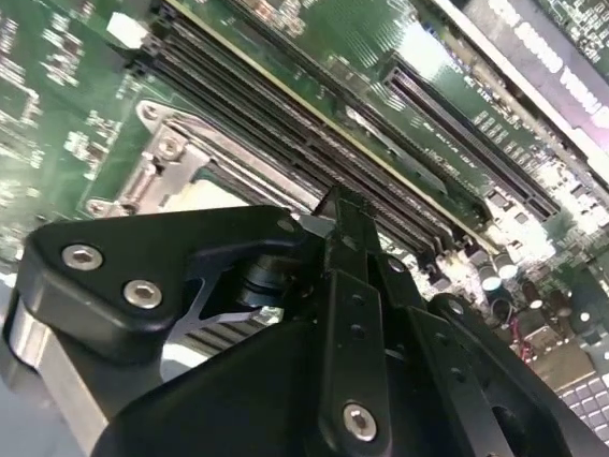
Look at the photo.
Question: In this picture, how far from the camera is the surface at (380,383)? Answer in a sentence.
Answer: The z-distance from the camera to the surface at (380,383) is 7.3 cm.

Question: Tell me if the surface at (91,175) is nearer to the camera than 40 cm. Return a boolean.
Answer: true

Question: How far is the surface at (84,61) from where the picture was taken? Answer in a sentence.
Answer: From where the picture was taken, the surface at (84,61) is about 15.5 cm away.

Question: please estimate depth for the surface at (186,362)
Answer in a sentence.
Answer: The surface at (186,362) sits 25.1 cm from the camera.

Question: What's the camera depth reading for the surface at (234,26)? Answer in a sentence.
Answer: The surface at (234,26) has a depth from the camera of 14.1 cm.

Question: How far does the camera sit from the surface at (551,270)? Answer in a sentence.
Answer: The surface at (551,270) sits 19.7 cm from the camera.

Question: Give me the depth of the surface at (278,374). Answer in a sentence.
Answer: The surface at (278,374) has a depth from the camera of 7.5 cm.

